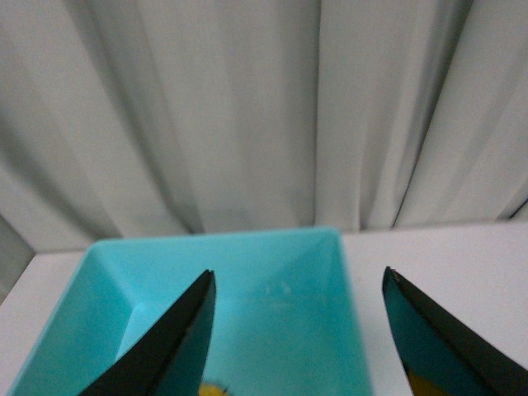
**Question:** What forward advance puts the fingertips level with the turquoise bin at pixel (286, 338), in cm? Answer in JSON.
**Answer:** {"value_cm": 14.4}

